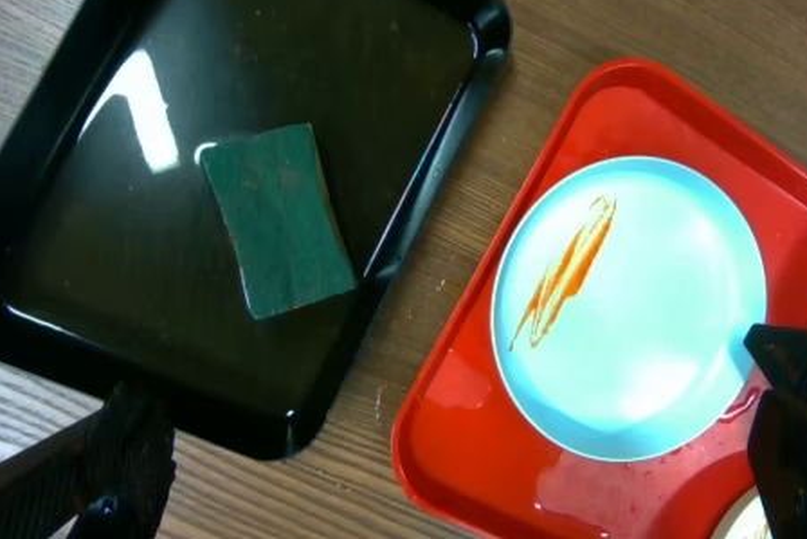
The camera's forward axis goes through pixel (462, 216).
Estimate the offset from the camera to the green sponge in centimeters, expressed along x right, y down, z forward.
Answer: (-9.9, -2.4, 29.1)
